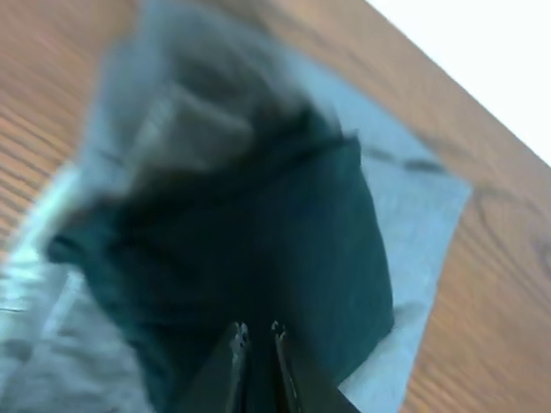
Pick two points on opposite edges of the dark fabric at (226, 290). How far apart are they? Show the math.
Actual size ≈ 16.9 cm
Endpoints: (126, 337), (375, 222)
Apparent size = sqrt((375 - 126)^2 + (337 - 222)^2) = 274 px
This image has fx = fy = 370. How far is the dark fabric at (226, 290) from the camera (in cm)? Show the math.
Distance = focal length * actual size / apparent size = 370 * 16.9 / 274 = 22.8 cm
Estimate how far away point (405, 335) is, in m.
0.27
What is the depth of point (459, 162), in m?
0.38
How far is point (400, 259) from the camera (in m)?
0.26
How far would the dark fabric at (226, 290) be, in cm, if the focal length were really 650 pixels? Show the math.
Distance = focal length * actual size / apparent size = 650 * 16.9 / 274 = 40.1 cm
